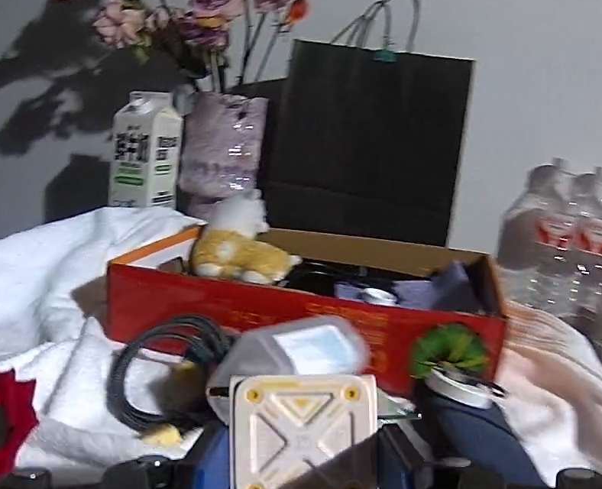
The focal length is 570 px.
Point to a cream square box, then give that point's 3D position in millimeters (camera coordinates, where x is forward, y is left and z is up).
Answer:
[299,439], at (121, 0, -43)

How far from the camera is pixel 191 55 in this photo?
2.575 feet

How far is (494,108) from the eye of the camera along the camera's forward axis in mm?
772

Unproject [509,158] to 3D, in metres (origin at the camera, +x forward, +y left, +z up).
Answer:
(0.777, -0.300, 0.128)

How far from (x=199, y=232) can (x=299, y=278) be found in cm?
12.7

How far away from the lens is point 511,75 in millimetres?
757

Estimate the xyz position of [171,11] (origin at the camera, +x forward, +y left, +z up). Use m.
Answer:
(0.781, 0.190, 0.348)

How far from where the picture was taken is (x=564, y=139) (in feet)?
2.452

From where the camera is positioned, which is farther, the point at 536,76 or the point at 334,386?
the point at 536,76

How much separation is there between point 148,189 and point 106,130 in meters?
0.283

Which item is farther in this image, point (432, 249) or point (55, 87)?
point (55, 87)

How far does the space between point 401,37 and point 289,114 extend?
21.3cm

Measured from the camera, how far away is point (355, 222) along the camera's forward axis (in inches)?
29.52

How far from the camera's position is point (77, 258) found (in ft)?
1.873

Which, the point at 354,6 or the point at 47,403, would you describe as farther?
the point at 354,6

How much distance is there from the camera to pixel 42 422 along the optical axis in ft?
1.008

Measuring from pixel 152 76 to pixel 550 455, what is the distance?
2.773ft

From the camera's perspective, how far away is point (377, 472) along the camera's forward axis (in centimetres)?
11.7
